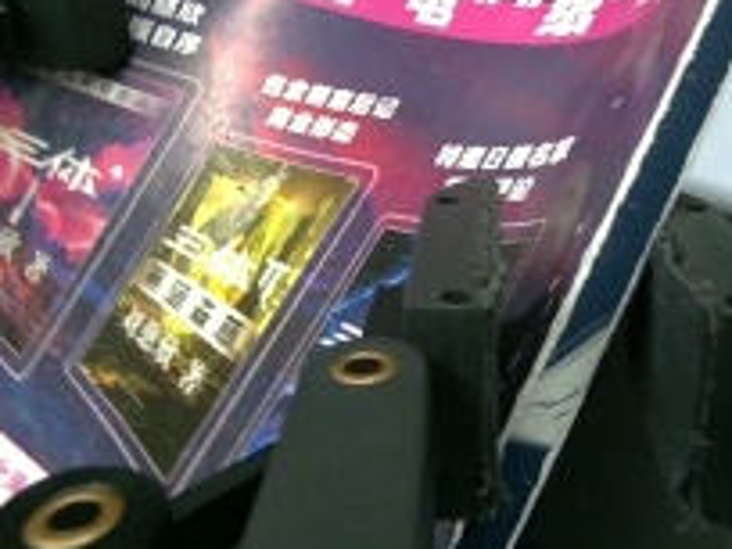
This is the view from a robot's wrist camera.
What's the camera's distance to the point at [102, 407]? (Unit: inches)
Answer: 6.6 inches
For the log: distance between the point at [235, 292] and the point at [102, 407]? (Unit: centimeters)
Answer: 3.6 centimeters
